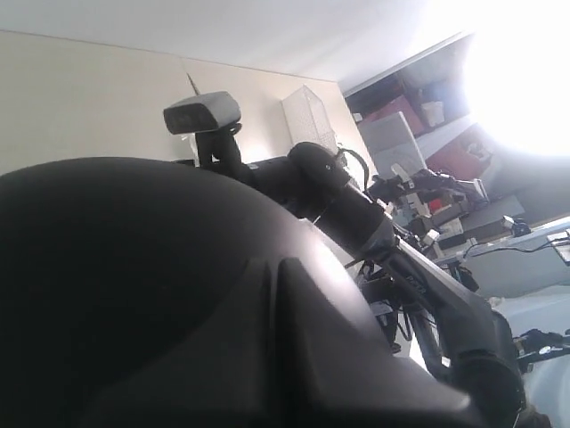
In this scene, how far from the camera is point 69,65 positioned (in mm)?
660

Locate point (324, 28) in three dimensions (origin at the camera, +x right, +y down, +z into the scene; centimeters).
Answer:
(11.6, -46.7, 124.2)

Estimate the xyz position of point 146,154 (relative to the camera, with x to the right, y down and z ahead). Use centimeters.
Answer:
(-22.5, -6.4, 72.3)

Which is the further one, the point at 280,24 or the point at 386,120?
the point at 386,120

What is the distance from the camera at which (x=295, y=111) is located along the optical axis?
4.441ft

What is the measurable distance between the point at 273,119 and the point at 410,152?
1.827 m

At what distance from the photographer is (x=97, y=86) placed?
2.262ft

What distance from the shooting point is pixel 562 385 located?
2.739 m

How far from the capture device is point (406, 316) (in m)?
1.232

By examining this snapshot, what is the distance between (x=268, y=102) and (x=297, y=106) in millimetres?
109

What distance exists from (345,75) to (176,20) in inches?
59.34

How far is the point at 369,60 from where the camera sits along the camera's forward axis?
2085mm

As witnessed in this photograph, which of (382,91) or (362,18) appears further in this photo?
(382,91)

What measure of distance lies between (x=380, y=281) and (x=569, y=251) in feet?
1.944

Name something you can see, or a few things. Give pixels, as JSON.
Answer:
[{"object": "shell", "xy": [134, 293]}]

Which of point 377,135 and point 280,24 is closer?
point 280,24

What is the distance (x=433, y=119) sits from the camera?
358.2 centimetres

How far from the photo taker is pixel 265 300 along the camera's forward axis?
3.69 inches
